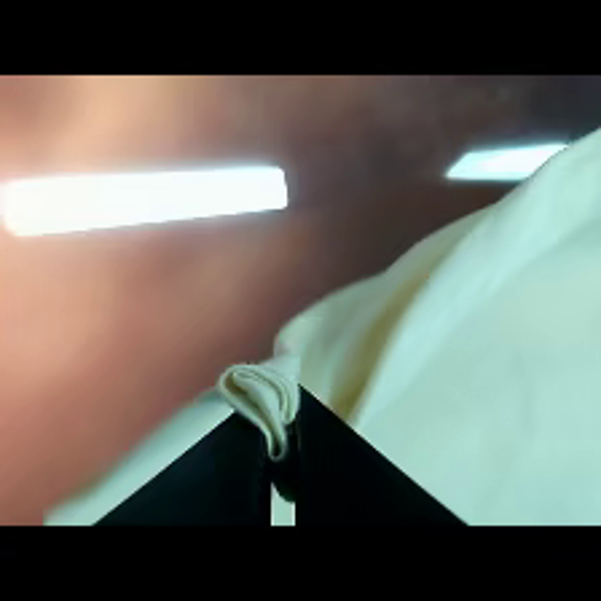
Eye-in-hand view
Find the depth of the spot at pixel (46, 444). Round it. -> The estimated depth of the spot at pixel (46, 444) from the camera is 29 cm.
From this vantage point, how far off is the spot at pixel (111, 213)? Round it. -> The distance from the camera to the spot at pixel (111, 213) is 30 cm.
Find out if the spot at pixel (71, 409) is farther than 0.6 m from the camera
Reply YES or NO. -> NO
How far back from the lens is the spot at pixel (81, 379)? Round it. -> Relative to the camera, the spot at pixel (81, 379) sits at a depth of 29 cm.
